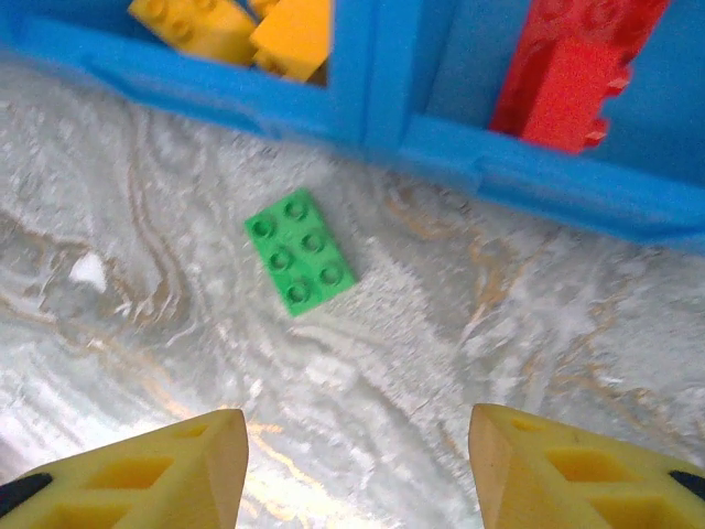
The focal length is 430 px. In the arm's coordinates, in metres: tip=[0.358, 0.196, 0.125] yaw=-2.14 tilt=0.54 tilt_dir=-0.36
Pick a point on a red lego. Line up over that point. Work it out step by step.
Red lego: at (562, 19)
Going straight down, the gripper lands at: (386, 361)
Error right in the image ≈ 0.069 m
Error up in the image ≈ 0.127 m
Image right, in the arm's axes = (cos(yaw), sin(yaw)) = (cos(-2.14), sin(-2.14)) = (-0.539, -0.842)
Image up, in the arm's axes = (-sin(yaw), cos(yaw)) = (0.842, -0.539)
Move = error right * image right + error up * image up = 0.069 * (-0.539, -0.842) + 0.127 * (0.842, -0.539) = (0.070, -0.127) m
New position = tip + move = (0.358, 0.196) + (0.070, -0.127) = (0.428, 0.069) m
Length of the move = sqrt(0.070^2 + (-0.127)^2) = 0.145 m
Lined up already (within 0.02 m)? 0.145 >= 0.02, so no
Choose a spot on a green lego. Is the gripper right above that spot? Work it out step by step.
Green lego: at (310, 270)
Going straight down, the gripper lands at: (386, 361)
Error right in the image ≈ -0.030 m
Error up in the image ≈ 0.041 m
Image right, in the arm's axes = (cos(yaw), sin(yaw)) = (cos(-2.14), sin(-2.14)) = (-0.539, -0.842)
Image up, in the arm's axes = (-sin(yaw), cos(yaw)) = (0.842, -0.539)
Move = error right * image right + error up * image up = -0.030 * (-0.539, -0.842) + 0.041 * (0.842, -0.539) = (0.051, 0.003) m
New position = tip + move = (0.358, 0.196) + (0.051, 0.003) = (0.409, 0.199) m
Length of the move = sqrt(0.051^2 + 0.003^2) = 0.051 m
Lined up (within 0.02 m)? 0.051 >= 0.02, so no
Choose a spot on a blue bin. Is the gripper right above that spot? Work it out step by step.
Blue bin: at (86, 41)
Going straight down, the gripper lands at: (386, 361)
Error right in the image ≈ -0.106 m
Error up in the image ≈ 0.127 m
Image right, in the arm's axes = (cos(yaw), sin(yaw)) = (cos(-2.14), sin(-2.14)) = (-0.539, -0.842)
Image up, in the arm's axes = (-sin(yaw), cos(yaw)) = (0.842, -0.539)
Move = error right * image right + error up * image up = -0.106 * (-0.539, -0.842) + 0.127 * (0.842, -0.539) = (0.164, 0.021) m
New position = tip + move = (0.358, 0.196) + (0.164, 0.021) = (0.522, 0.217) m
Length of the move = sqrt(0.164^2 + 0.021^2) = 0.165 m
Lined up (within 0.02 m)? 0.165 >= 0.02, so no
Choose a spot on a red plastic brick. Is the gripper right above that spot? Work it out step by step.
Red plastic brick: at (584, 71)
Going straight down, the gripper lands at: (386, 361)
Error right in the image ≈ 0.066 m
Error up in the image ≈ 0.095 m
Image right, in the arm's axes = (cos(yaw), sin(yaw)) = (cos(-2.14), sin(-2.14)) = (-0.539, -0.842)
Image up, in the arm's axes = (-sin(yaw), cos(yaw)) = (0.842, -0.539)
Move = error right * image right + error up * image up = 0.066 * (-0.539, -0.842) + 0.095 * (0.842, -0.539) = (0.044, -0.107) m
New position = tip + move = (0.358, 0.196) + (0.044, -0.107) = (0.402, 0.089) m
Length of the move = sqrt(0.044^2 + (-0.107)^2) = 0.116 m
Lined up (within 0.02 m)? 0.116 >= 0.02, so no
